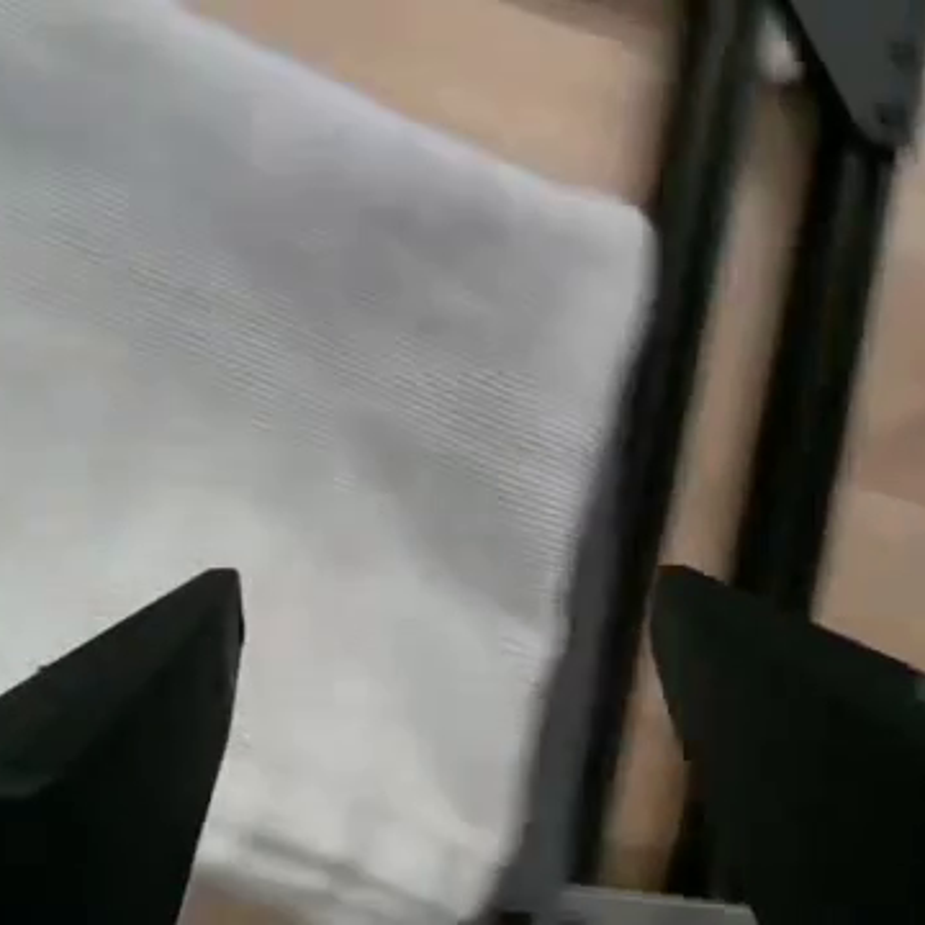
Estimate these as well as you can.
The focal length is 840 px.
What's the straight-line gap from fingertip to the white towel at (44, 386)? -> 6.0in
